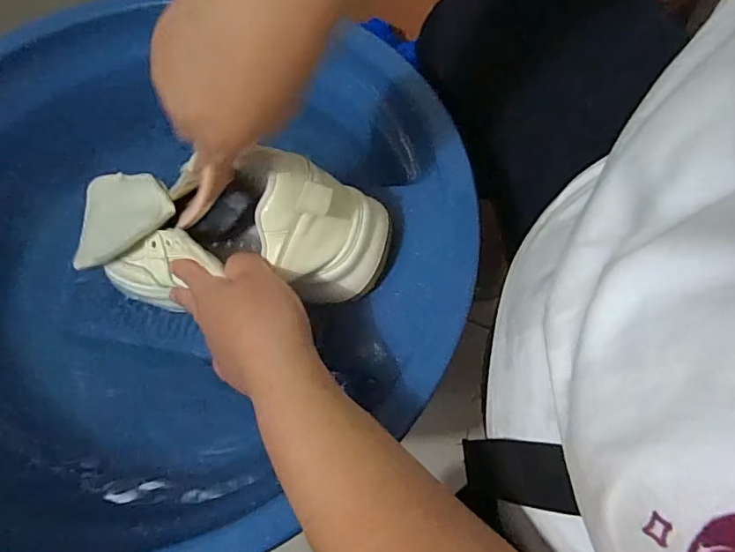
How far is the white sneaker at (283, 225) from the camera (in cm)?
38.6
